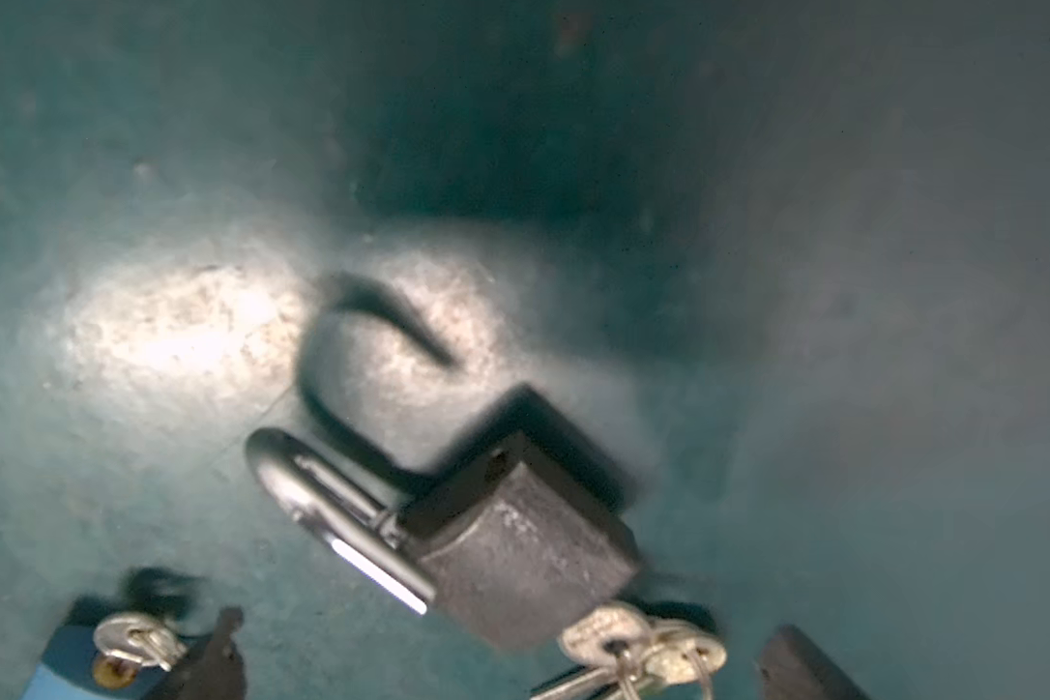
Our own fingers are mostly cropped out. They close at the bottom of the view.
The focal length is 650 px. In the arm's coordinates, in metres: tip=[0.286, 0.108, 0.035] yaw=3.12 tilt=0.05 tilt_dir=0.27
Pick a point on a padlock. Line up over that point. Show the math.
Padlock: at (510, 551)
Spot straight below the gripper: (499, 587)
Error right in the picture ≈ 0.001 m
Error up in the picture ≈ 0.008 m
Picture right, in the arm's axes = (cos(yaw), sin(yaw)) = (cos(3.12), sin(3.12)) = (-1.000, 0.022)
Picture up, in the arm's axes = (-sin(yaw), cos(yaw)) = (-0.022, -1.000)
Move = error right * picture right + error up * picture up = 0.001 * (-1.000, 0.022) + 0.008 * (-0.022, -1.000) = (-0.001, -0.008) m
Target = tip + move = (0.286, 0.108) + (-0.001, -0.008) = (0.285, 0.100) m
Length of the move = sqrt((-0.001)^2 + (-0.008)^2) = 0.008 m
Lined up before moving (within 0.02 m)? 0.008 < 0.02, so yes
